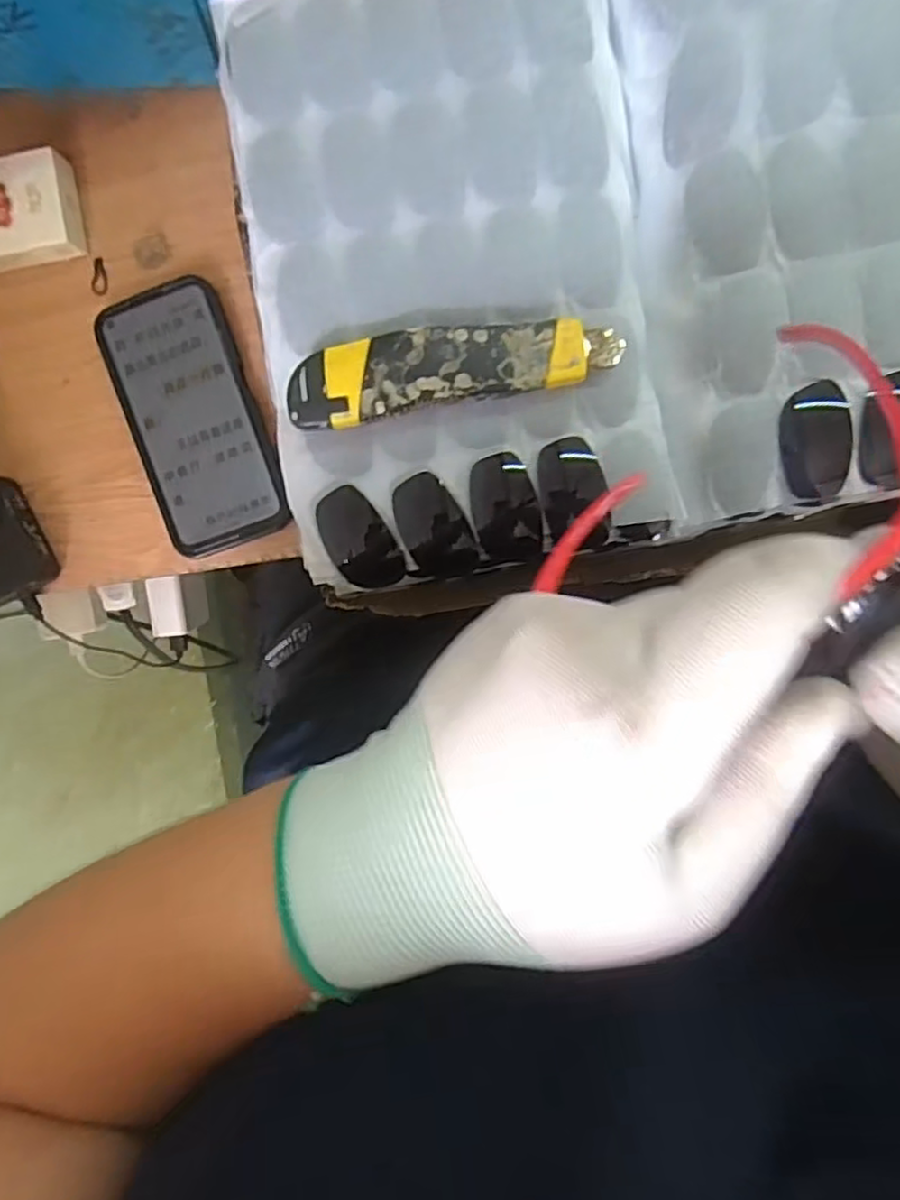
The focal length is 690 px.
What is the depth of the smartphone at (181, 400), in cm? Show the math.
Edges: (148, 289), (242, 544)
Physical span parallel to the image plane ≈ 17.2 cm
Span in the image = √((242 − 148)² + (544 − 289)²) = 272 px
Distance = focal length × physical span ÷ span in the image = 690 × 17.2 ÷ 272 = 43.6 cm
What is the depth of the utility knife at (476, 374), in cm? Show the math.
Edges: (286, 404), (625, 342)
Physical span parallel to the image plane ≈ 16.6 cm
Span in the image = √((625 − 286)² + (404 − 342)²) = 345 px
Distance = focal length × physical span ÷ span in the image = 690 × 16.6 ÷ 345 = 33.2 cm
